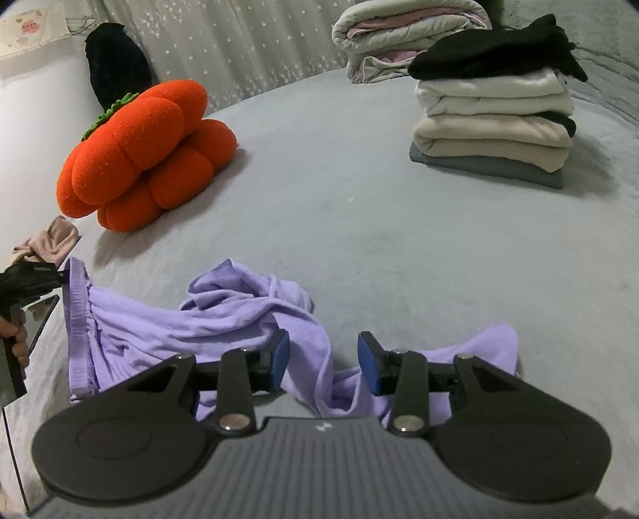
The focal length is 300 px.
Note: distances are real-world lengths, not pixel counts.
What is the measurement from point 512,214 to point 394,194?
137 millimetres

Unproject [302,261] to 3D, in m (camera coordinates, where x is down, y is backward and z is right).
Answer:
(-0.004, -0.295, -0.019)

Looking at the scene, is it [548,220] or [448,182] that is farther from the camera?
[448,182]

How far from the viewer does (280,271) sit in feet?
0.97

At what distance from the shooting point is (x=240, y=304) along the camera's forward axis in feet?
0.65

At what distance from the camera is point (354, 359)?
20.2cm

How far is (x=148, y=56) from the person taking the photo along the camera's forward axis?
1751mm

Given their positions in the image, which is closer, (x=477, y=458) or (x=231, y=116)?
(x=477, y=458)

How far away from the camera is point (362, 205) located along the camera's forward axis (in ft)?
1.08

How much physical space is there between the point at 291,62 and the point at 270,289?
2346mm

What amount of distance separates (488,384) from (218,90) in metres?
2.66

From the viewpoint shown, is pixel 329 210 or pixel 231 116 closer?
pixel 329 210

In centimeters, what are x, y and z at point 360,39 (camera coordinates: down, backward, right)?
(-68.5, -70.5, 11.7)

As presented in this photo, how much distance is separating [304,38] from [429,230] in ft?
7.56

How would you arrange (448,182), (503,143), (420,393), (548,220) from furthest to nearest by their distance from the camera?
1. (448,182)
2. (503,143)
3. (548,220)
4. (420,393)

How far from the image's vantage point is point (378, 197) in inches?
13.15

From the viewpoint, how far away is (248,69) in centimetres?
194.9

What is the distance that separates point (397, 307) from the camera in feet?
0.73

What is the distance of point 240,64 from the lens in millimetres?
1918

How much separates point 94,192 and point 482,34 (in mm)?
615

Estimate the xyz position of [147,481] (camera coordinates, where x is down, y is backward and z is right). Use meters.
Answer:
(0.040, -0.036, -0.032)

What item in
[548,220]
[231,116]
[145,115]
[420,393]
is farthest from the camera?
[231,116]

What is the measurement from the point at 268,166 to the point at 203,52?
2.22 meters
